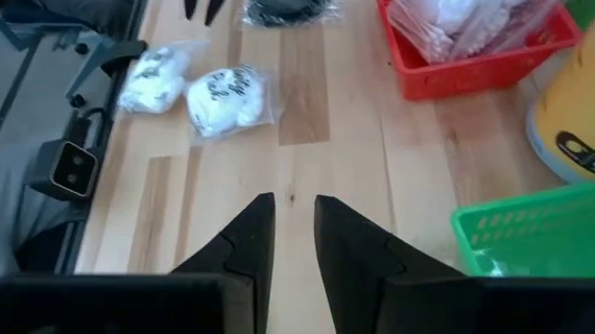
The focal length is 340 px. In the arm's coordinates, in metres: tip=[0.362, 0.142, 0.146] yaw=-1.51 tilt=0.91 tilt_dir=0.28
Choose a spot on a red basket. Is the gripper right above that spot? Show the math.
Red basket: pixel (493, 71)
Spot straight below the gripper: (336, 280)
Offset right in the picture: about 0.131 m
Offset up in the picture: about 0.133 m
Picture right, in the arm's axes = (cos(yaw), sin(yaw)) = (cos(-1.51), sin(-1.51)) = (0.061, -0.998)
Picture up, in the arm's axes = (-sin(yaw), cos(yaw)) = (0.998, 0.061)
Move = offset right * picture right + offset up * picture up = 0.131 * (0.061, -0.998) + 0.133 * (0.998, 0.061) = (0.141, -0.123) m
Target = tip + move = (0.362, 0.142) + (0.141, -0.123) = (0.503, 0.019) m
Length of the move = sqrt(0.141^2 + (-0.123)^2) = 0.187 m
Lined up (within 0.02 m)? 0.187 >= 0.02, so no
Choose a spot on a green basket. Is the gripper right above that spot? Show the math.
Green basket: pixel (527, 234)
Spot straight below the gripper: (336, 280)
Offset right in the picture: about 0.123 m
Offset up in the picture: about 0.020 m
Picture right, in the arm's axes = (cos(yaw), sin(yaw)) = (cos(-1.51), sin(-1.51)) = (0.061, -0.998)
Picture up, in the arm's axes = (-sin(yaw), cos(yaw)) = (0.998, 0.061)
Move = offset right * picture right + offset up * picture up = 0.123 * (0.061, -0.998) + 0.020 * (0.998, 0.061) = (0.027, -0.122) m
Target = tip + move = (0.362, 0.142) + (0.027, -0.122) = (0.389, 0.020) m
Length of the move = sqrt(0.027^2 + (-0.122)^2) = 0.125 m
Lined up (within 0.02 m)? 0.125 >= 0.02, so no
